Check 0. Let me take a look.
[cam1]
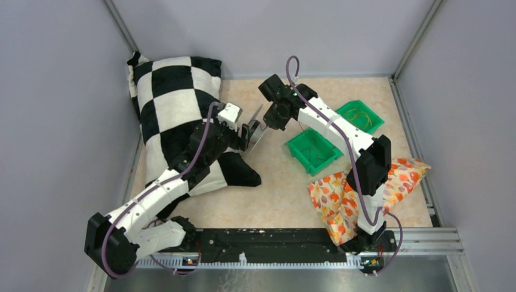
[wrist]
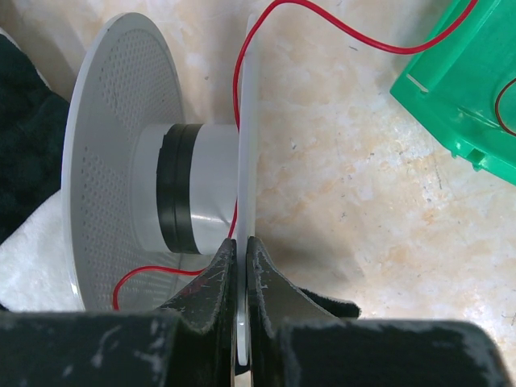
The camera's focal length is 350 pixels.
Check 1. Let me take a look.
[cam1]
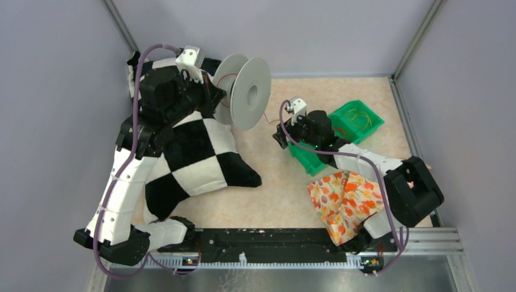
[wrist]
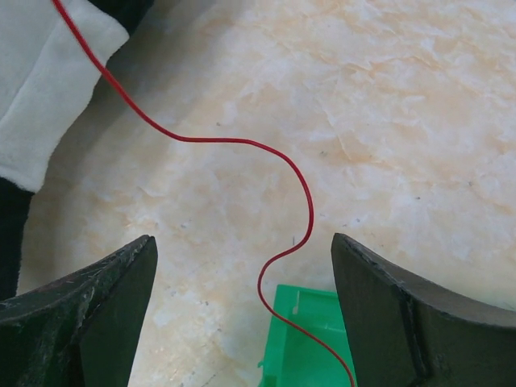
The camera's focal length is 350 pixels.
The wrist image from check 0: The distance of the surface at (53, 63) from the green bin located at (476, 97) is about 39.9 cm.
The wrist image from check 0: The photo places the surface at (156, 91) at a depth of 19.2 cm.
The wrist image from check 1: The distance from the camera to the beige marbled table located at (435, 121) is 31.7 cm.
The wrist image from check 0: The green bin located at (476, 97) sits 24.4 cm from the camera.
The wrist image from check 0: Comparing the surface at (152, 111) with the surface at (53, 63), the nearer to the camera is the surface at (152, 111).
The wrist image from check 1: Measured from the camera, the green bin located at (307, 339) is 25.8 cm away.
